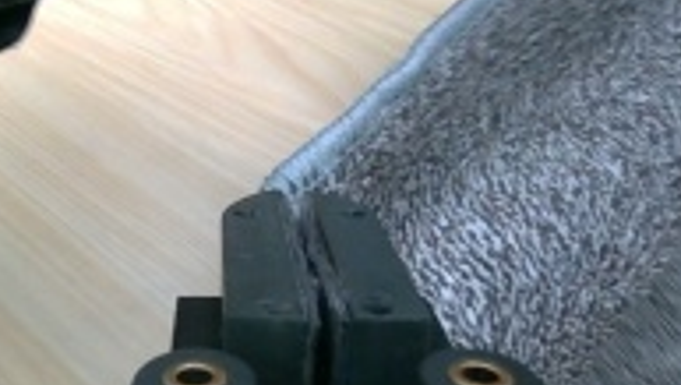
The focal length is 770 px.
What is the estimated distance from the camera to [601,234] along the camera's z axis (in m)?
0.16

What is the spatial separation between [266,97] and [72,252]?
96 millimetres

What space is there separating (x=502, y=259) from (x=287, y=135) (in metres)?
0.14

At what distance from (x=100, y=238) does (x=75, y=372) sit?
0.156 feet

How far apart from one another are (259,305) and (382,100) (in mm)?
87

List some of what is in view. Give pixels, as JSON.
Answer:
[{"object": "bound hem", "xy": [467, 44]}]

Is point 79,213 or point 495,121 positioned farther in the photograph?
point 79,213

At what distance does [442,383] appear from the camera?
7.1 centimetres

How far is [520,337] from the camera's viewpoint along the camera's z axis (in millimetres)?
131

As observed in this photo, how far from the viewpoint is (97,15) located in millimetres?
312

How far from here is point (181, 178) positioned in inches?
9.81

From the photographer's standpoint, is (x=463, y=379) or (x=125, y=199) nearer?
(x=463, y=379)

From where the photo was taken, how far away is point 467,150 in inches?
6.25

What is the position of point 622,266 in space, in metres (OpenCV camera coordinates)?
(0.054, 0.014, 0.158)

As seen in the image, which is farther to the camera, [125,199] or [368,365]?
[125,199]

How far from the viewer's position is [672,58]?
0.19 metres

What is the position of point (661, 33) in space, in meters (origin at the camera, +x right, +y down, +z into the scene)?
(0.073, -0.036, 0.189)

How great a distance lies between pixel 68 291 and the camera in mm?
212
